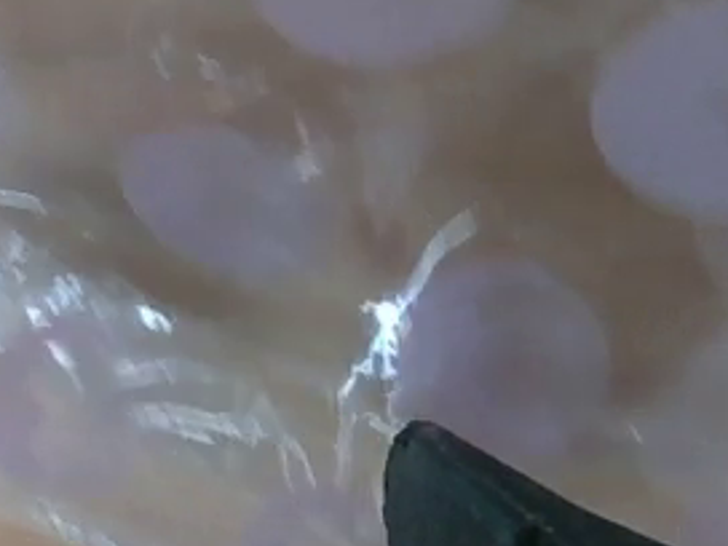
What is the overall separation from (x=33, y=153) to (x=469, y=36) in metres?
0.060

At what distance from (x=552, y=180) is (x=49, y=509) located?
0.300ft

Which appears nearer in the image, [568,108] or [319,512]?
[568,108]

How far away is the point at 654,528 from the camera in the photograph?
16.3 centimetres

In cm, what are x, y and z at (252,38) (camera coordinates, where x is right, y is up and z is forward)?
(-1.4, 2.9, 14.5)

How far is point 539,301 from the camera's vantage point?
6.02 inches

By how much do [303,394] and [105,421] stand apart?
0.102 ft

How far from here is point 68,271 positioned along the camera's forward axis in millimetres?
160

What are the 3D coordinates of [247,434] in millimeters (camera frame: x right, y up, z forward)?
(-17, -23, 166)

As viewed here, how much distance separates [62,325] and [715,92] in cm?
9.0

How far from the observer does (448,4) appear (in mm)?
141

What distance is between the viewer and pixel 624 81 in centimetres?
14.2

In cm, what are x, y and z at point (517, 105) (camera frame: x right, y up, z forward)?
(1.7, 2.0, 14.4)

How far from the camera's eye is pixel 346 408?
0.533ft

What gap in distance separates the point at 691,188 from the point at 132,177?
0.226ft

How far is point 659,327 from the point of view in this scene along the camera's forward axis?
0.153 meters

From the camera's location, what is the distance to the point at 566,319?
0.504 feet

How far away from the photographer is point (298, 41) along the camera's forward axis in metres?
0.144
